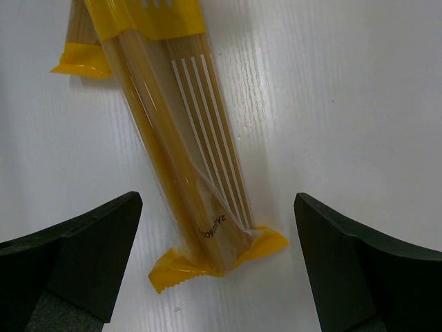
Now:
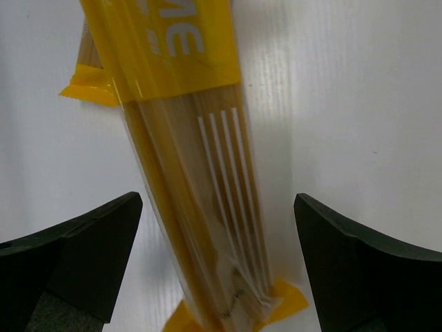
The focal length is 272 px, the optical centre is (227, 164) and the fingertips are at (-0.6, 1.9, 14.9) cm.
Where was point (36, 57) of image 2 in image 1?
[27, 46]
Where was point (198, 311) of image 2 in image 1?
[185, 240]
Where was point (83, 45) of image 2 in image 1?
[71, 25]
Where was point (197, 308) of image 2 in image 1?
[184, 238]
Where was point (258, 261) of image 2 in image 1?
[237, 196]
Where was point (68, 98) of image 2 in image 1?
[58, 75]
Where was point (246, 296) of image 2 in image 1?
[228, 221]
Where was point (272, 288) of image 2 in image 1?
[253, 226]
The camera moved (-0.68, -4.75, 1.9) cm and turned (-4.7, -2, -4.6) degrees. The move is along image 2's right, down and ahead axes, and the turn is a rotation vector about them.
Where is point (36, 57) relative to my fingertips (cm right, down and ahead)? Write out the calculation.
In image 1: (27, 46)
Lens distortion: small
Corrected for the turn = (27, 46) rotated by (4.7, 2, 4.6) degrees = (44, 6)
Parallax in y = 6 − 57 = -51 px
Pixels from centre = 6 − 164 = -158 px
Depth = (focal length × move down − pixels from centre × move ahead) / parallax = (272 × (-4.75) − (-158) × 1.9) / (-51) = (-1292 − (-300.2)) / (-51) = -991.8 / (-51) = 19.4 cm
Right of the camera ≈ -13.8 cm
Down from the camera ≈ -7.7 cm
Offset = (right, down, depth) − fingertips = (-13.8, -7.7, 19.4) − (-0.6, 1.9, 14.9) = (-13.2, -9.6, 4.5) cm
Between the fingers? no
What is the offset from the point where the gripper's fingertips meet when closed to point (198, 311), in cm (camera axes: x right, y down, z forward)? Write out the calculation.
In image 1: (185, 240)
Lens distortion: small
Corrected for the turn = (185, 240) rotated by (4.7, 2, 4.6) degrees = (190, 213)
Parallax in y = 213 − 311 = -98 px
Pixels from centre = 213 − 164 = 49 px
Depth = (focal length × move down − pixels from centre × move ahead) / parallax = (272 × (-4.75) − 49 × 1.9) / (-98) = (-1292 − 93.1) / (-98) = -1385.1 / (-98) = 14.1 cm
Right of the camera = (x − centre x) × depth / focal length = (198 − 227) × 14.1 / 272 = -1.5 cm
Down from the camera = (y − centre y) × depth / focal length = (311 − 164) × 14.1 / 272 = 7.6 cm
Offset = (right, down, depth) − fingertips = (-1.5, 7.6, 14.1) − (-0.6, 1.9, 14.9) = (-0.9, 5.7, -0.8) cm
Between the fingers? no
